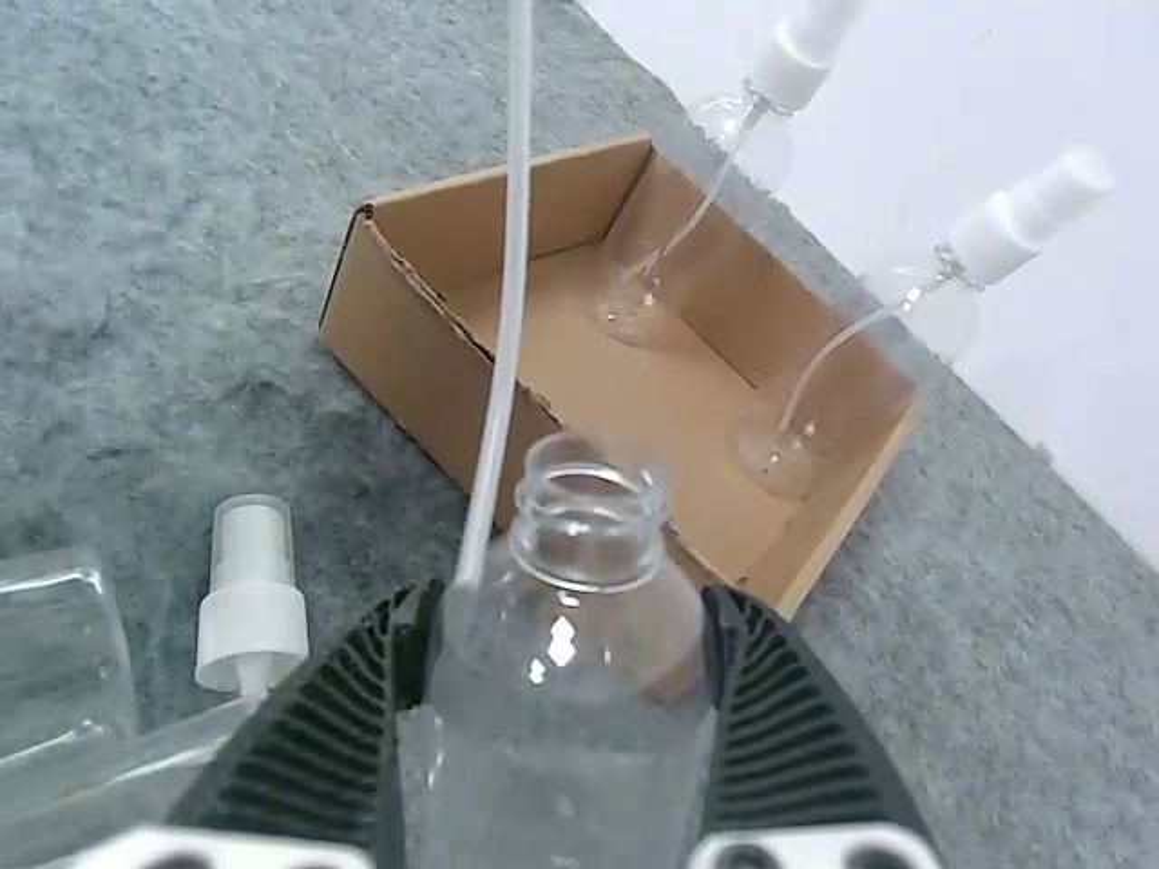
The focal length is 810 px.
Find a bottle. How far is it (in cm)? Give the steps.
Pixel: (569, 705)
Opposite edges: (431, 648), (701, 657)
Size in the image = sqrt((701 - 431)^2 + (657 - 648)^2) = 270 px
Real size: about 3.8 cm
Depth = focal length * real size / size in the image = 810 * 3.8 / 270 = 11.4 cm
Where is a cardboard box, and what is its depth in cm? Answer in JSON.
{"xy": [411, 306], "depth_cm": 26.6}
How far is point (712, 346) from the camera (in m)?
0.415
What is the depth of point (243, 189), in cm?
32.7
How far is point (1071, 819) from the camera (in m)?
0.370
